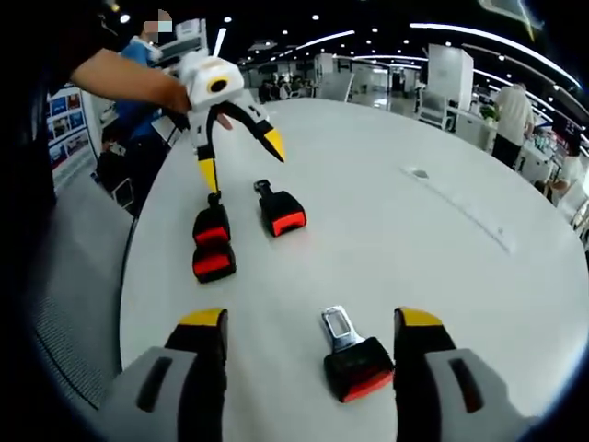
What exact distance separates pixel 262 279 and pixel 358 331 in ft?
0.38

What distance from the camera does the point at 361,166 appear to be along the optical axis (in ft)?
1.28

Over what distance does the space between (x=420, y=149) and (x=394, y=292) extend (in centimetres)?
48.5

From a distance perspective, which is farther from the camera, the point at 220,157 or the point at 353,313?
the point at 220,157

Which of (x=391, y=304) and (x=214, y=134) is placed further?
(x=214, y=134)

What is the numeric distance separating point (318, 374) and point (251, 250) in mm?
167

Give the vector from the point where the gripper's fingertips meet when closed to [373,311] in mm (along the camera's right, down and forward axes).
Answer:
(66, 23, 45)

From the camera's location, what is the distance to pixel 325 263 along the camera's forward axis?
22.0cm

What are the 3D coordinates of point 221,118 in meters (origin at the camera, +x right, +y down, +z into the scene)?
(-0.137, -0.182, 0.272)

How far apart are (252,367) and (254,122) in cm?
29.1

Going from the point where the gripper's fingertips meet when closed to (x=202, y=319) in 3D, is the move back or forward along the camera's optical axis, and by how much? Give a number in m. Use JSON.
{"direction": "back", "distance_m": 0.038}

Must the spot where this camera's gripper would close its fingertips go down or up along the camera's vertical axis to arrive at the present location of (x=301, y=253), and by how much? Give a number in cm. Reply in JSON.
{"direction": "up", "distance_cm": 2.8}

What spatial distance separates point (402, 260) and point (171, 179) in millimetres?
585

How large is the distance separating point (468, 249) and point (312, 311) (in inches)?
9.46

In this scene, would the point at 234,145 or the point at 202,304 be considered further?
the point at 234,145

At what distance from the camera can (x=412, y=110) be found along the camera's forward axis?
3917 millimetres

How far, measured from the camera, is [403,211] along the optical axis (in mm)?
275

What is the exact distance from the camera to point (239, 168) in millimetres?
436

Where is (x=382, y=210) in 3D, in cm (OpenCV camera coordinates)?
(12.3, -2.4, 28.1)

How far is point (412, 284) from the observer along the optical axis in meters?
0.18

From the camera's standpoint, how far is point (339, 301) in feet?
0.60

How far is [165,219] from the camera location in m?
0.32

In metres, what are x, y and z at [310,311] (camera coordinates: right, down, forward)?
(0.008, 0.084, 0.179)

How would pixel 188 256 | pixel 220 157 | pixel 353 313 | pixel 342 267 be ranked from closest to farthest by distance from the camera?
pixel 353 313 < pixel 342 267 < pixel 188 256 < pixel 220 157

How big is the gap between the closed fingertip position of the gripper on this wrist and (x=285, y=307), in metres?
0.07

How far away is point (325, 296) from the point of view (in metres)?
0.19

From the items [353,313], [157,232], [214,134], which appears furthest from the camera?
[214,134]
